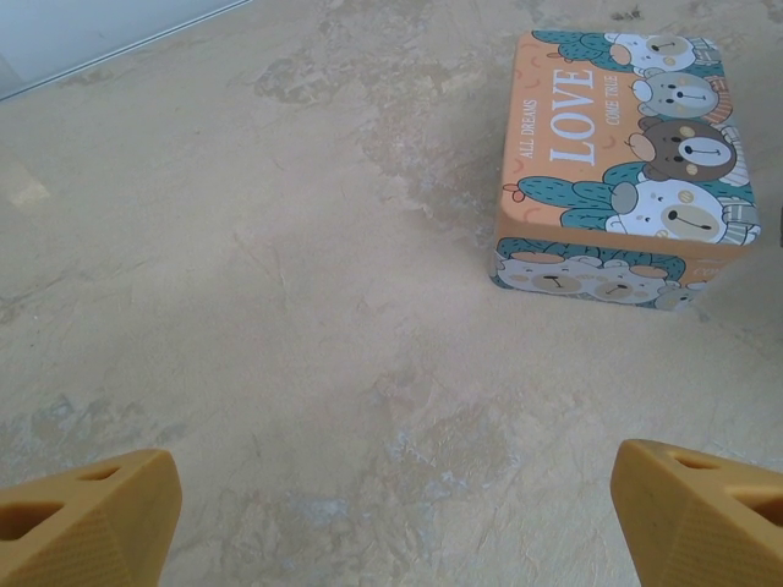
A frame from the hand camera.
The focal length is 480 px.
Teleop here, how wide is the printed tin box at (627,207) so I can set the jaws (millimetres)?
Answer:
roughly 129 millimeters
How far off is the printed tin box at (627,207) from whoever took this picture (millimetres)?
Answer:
roughly 248 millimeters
